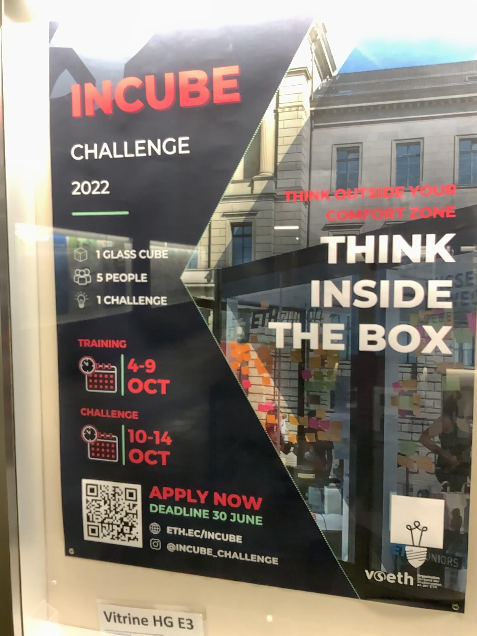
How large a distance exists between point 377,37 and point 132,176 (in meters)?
0.53

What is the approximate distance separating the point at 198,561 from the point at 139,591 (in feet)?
0.55

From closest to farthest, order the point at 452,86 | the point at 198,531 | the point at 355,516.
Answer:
the point at 452,86, the point at 355,516, the point at 198,531

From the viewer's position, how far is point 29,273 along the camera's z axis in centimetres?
115

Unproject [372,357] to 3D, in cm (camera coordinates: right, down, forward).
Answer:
(25, 9, 100)

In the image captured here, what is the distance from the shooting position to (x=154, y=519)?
1.14 metres

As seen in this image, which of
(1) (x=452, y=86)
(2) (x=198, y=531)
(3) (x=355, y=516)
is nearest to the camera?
(1) (x=452, y=86)

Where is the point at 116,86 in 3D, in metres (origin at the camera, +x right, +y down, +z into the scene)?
(-0.24, -0.45, 1.08)

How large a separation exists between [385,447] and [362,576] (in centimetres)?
26

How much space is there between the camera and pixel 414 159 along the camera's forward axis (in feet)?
3.13

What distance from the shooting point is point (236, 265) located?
1046 mm

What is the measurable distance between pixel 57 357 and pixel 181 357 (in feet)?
0.95

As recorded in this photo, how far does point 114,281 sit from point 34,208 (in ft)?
0.79

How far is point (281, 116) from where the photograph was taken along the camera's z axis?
994mm

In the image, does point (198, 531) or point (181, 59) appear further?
point (198, 531)

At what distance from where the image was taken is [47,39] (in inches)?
44.1

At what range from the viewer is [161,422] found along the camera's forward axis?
3.67 ft

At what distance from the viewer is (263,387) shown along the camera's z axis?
41.5 inches

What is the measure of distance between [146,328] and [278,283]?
11.6 inches

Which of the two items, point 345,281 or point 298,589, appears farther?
point 298,589

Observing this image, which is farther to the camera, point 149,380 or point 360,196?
point 149,380

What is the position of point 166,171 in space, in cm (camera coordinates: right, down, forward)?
(-14, -28, 107)

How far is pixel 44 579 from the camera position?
4.01ft
